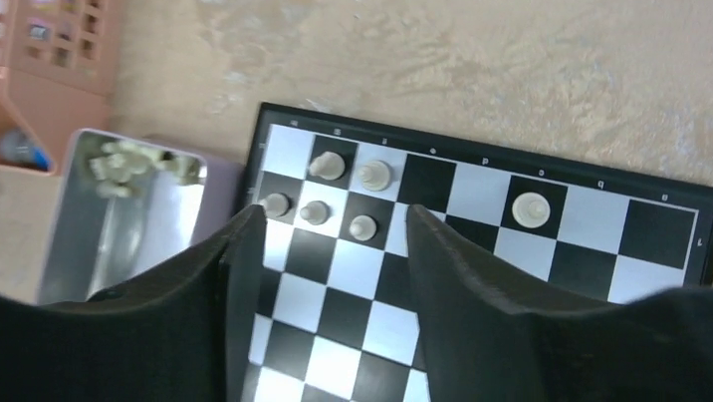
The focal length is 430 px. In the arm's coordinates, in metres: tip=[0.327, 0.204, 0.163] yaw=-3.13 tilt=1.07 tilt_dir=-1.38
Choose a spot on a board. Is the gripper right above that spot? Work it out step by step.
Board: pixel (625, 241)
Spot straight below the gripper: (406, 221)
Gap right in the picture ≈ 0.123 m
Gap up in the picture ≈ -0.012 m
Picture right, in the arm's axes = (cos(yaw), sin(yaw)) = (cos(-3.13), sin(-3.13)) = (-1.000, -0.012)
Picture up, in the arm's axes = (-sin(yaw), cos(yaw)) = (0.012, -1.000)
Move = gap right * picture right + gap up * picture up = 0.123 * (-1.000, -0.012) + (-0.012) * (0.012, -1.000) = (-0.123, 0.011) m
New position = tip + move = (0.327, 0.204) + (-0.123, 0.011) = (0.204, 0.215) m
Length of the move = sqrt((-0.123)^2 + 0.011^2) = 0.123 m
Lined up (within 0.02 m)? 0.123 >= 0.02, so no
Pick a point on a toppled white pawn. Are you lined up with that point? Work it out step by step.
Toppled white pawn: pixel (327, 167)
Spot straight below the gripper: (406, 221)
Gap right in the picture ≈ -0.043 m
Gap up in the picture ≈ 0.033 m
Picture right, in the arm's axes = (cos(yaw), sin(yaw)) = (cos(-3.13), sin(-3.13)) = (-1.000, -0.012)
Picture up, in the arm's axes = (-sin(yaw), cos(yaw)) = (0.012, -1.000)
Move = gap right * picture right + gap up * picture up = -0.043 * (-1.000, -0.012) + 0.033 * (0.012, -1.000) = (0.043, -0.032) m
New position = tip + move = (0.327, 0.204) + (0.043, -0.032) = (0.370, 0.172) m
Length of the move = sqrt(0.043^2 + (-0.032)^2) = 0.054 m
Lined up (within 0.02 m)? 0.054 >= 0.02, so no
